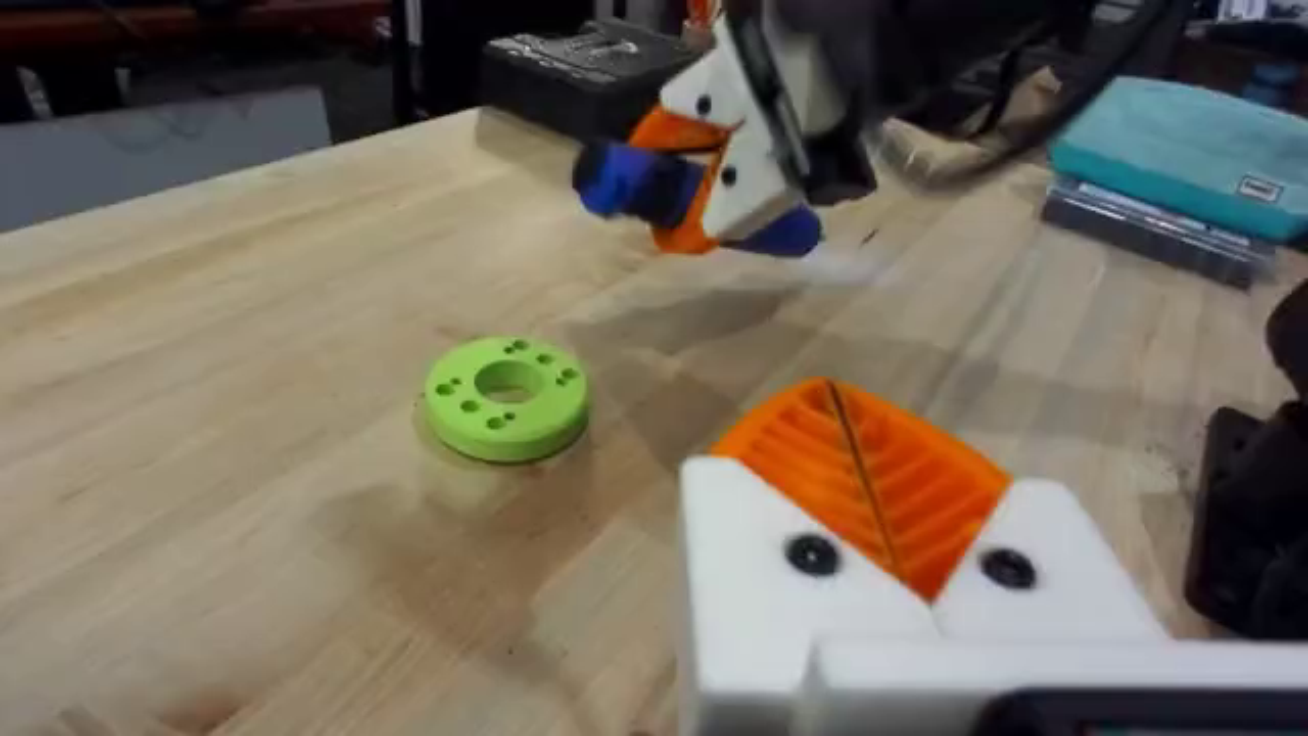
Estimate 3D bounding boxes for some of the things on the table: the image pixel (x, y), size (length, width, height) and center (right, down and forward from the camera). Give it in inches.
green plastic disc: [491, 399]; [3.3, 3.2, 0.8]; [-3.2, 0.8, 15.9] in

